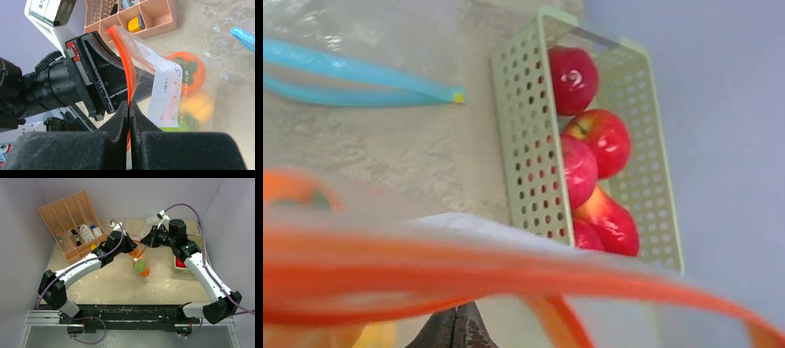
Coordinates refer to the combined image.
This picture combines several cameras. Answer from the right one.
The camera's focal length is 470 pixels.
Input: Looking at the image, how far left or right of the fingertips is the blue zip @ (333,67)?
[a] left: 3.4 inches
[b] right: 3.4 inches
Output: a
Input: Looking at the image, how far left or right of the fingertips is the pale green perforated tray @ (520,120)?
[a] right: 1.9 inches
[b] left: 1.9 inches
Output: a
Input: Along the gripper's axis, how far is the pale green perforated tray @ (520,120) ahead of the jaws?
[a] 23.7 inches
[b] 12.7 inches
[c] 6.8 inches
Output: b
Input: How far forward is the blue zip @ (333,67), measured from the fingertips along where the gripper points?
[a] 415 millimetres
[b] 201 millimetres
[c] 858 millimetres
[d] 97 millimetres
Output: b
